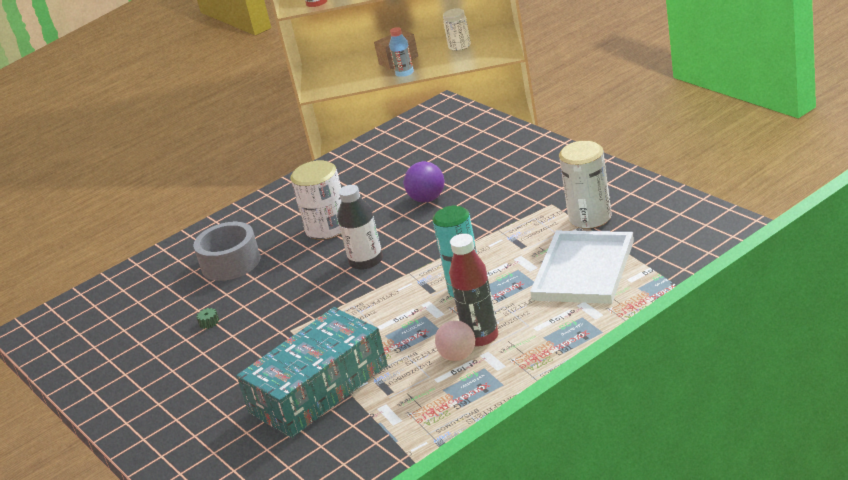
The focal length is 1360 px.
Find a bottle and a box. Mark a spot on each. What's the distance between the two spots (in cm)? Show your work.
Bottle: pixel (472, 290), depth ~ 183.3 cm
Box: pixel (312, 371), depth ~ 179.3 cm
Offset in the image plane ~ 23.7 cm
Depth offset = 183.3 - 179.3 = 4.0 cm
Total distance = sqrt(offset in the image plane**2 + depth offset**2) = sqrt(23.7**2 + 4.0**2) = 24.0 cm
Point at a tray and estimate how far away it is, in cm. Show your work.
Pixel: (583, 267)
Edge pixels: (542, 264), (623, 268)
Apparent span = sqrt((623 - 542)**2 + (268 - 264)**2) = 81 px
Physical span ~ 12.1 cm
Distance = focal length * physical span / apparent span = 1360 * 12.1 / 81 = 203.2 cm
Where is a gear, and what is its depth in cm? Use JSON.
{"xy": [207, 318], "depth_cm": 203.7}
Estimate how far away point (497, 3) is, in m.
3.868
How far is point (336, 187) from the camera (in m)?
2.163
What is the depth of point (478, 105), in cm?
249.2
